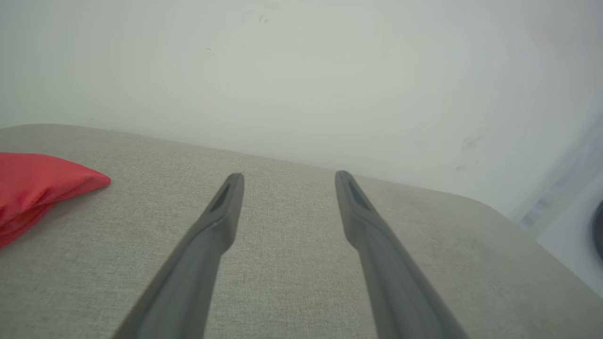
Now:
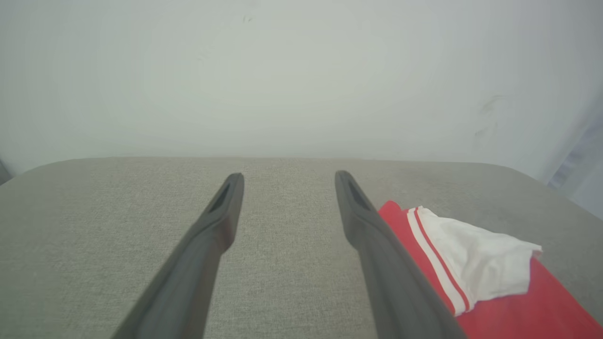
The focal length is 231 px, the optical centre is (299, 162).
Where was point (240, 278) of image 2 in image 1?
[223, 266]
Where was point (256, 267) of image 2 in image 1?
[240, 258]
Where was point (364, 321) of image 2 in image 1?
[340, 324]
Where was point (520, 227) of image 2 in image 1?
[490, 258]
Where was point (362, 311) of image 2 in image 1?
[339, 314]
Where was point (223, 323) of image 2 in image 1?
hidden
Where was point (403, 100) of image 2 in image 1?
[397, 124]
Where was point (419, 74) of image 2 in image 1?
[415, 103]
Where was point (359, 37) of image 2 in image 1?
[365, 58]
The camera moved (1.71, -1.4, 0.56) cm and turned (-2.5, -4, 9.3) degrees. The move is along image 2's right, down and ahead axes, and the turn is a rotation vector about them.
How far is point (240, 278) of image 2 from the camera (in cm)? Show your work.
In image 1: (223, 266)
Lens distortion: small
With the camera's turn undone = (223, 266) rotated by (2.5, 4, -9.3) degrees = (258, 262)
Shift in x = 258 - 240 = 18 px
Pixels from centre = 258 - 299 = -41 px
Depth = (focal length * move right - pixels from centre * move ahead) / shift = (231 * 1.71 - (-41) * 0.56) / 18 = (395.01 - (-22.96)) / 18 = 417.97 / 18 = 23.2 cm
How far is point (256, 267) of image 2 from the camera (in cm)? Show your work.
In image 1: (240, 258)
Lens distortion: small
With the camera's turn undone = (240, 258) rotated by (2.5, 4, -9.3) degrees = (273, 252)
Shift in x = 273 - 256 = 17 px
Pixels from centre = 273 - 299 = -26 px
Depth = (focal length * move right - pixels from centre * move ahead) / shift = (231 * 1.71 - (-26) * 0.56) / 17 = (395.01 - (-14.56)) / 17 = 409.57 / 17 = 24.1 cm
